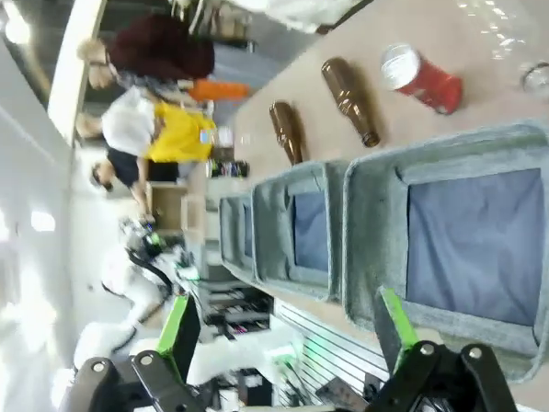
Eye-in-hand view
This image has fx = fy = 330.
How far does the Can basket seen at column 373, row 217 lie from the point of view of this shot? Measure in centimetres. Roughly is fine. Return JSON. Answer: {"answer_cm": 45}
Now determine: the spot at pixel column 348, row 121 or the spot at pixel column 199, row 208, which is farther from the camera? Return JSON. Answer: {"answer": "spot at pixel column 199, row 208"}
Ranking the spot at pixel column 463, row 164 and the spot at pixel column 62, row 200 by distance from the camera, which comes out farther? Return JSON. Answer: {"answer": "spot at pixel column 62, row 200"}
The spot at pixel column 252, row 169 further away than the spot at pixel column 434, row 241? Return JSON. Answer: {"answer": true}
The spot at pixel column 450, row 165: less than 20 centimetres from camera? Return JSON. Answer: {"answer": false}
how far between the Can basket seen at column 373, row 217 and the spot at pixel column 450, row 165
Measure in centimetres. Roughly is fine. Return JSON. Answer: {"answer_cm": 13}
